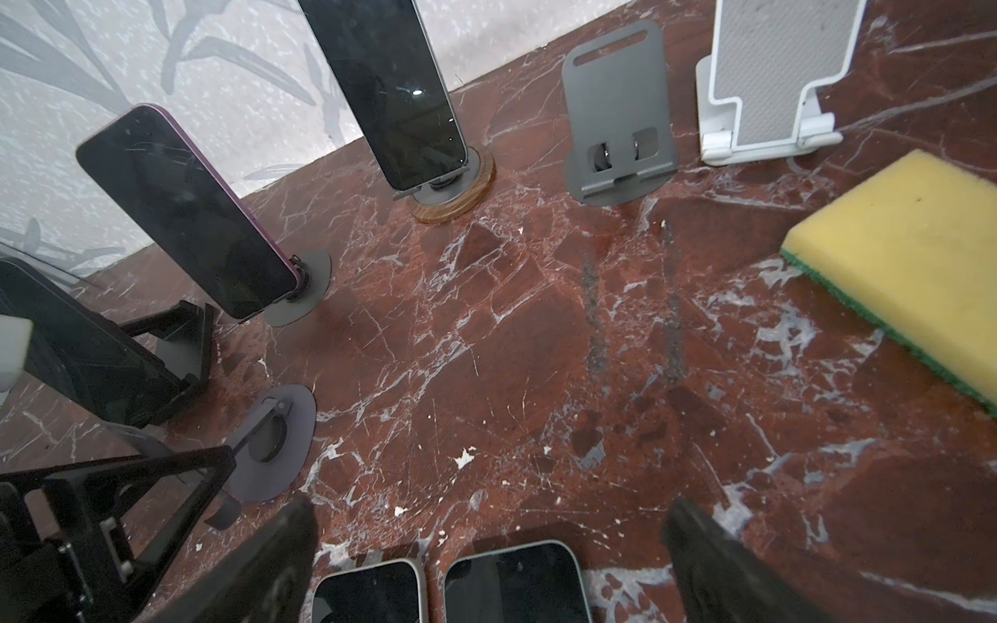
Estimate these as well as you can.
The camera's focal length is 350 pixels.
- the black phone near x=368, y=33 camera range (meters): 0.23
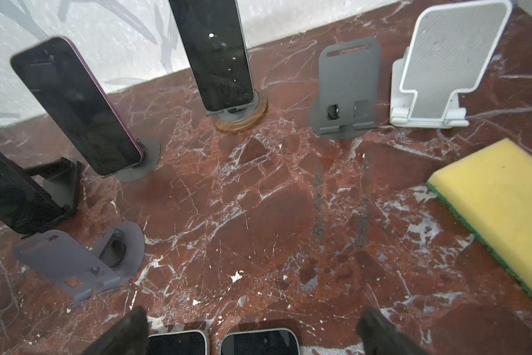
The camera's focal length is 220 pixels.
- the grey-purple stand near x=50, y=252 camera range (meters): 0.21
